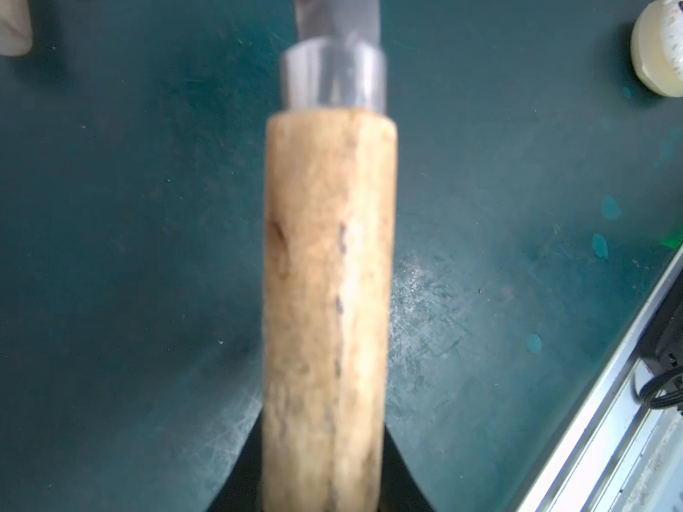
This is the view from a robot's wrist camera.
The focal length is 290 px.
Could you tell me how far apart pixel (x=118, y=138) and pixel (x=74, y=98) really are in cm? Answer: 2.5
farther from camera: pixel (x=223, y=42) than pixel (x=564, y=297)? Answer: No
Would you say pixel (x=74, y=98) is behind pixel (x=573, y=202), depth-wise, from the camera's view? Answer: No
